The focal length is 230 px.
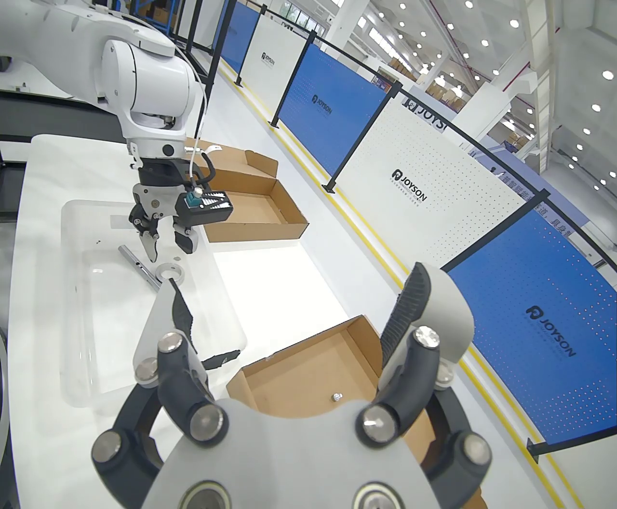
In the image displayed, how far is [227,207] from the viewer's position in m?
0.314

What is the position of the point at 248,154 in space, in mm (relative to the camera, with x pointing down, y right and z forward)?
(-381, -202, 846)

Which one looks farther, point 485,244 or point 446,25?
point 446,25

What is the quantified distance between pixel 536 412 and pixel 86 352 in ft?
7.915

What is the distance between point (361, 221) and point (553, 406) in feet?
6.213

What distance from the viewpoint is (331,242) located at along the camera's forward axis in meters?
1.896

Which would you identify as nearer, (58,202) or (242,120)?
(58,202)

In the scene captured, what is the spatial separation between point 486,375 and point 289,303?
78.44 inches

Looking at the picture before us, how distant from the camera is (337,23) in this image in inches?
118.93

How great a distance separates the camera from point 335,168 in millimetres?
2354

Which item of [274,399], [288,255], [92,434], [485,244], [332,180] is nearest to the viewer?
[92,434]

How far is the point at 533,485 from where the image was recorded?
1.336 metres

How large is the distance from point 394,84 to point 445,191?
41.97 inches

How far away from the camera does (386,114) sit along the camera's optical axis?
1979 millimetres

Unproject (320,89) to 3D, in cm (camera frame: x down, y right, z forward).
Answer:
(-178.8, 18.6, 236.4)

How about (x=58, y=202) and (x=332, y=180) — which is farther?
(x=332, y=180)

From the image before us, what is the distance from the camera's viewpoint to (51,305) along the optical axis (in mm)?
310

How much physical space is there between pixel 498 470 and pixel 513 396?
515 millimetres

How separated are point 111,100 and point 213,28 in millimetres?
5291

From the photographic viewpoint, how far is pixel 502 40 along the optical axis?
275.4 centimetres

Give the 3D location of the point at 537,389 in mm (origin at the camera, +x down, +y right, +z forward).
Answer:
(878, 1587, 1461)

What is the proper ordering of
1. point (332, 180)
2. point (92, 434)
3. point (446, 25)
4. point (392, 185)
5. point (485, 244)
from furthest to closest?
1. point (446, 25)
2. point (332, 180)
3. point (392, 185)
4. point (485, 244)
5. point (92, 434)

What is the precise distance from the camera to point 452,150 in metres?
1.716
